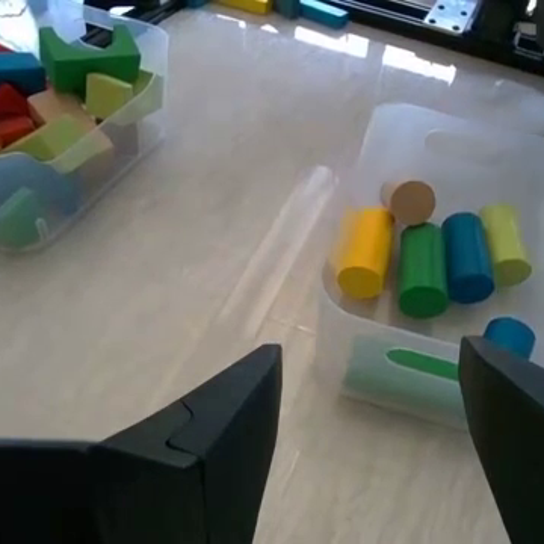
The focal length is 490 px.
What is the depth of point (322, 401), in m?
0.276
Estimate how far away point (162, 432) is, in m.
0.062
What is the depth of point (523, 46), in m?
0.598
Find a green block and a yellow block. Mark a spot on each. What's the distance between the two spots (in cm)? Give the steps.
Green block: at (70, 61), depth ≈ 33.1 cm
Yellow block: at (500, 218), depth ≈ 34.6 cm
Gap across the image ≈ 31.7 cm
Depth gap = 34.6 - 33.1 = 1.5 cm
Total distance = √(gap across the image² + depth gap²) = √(31.7² + 1.5²) = 31.7 cm
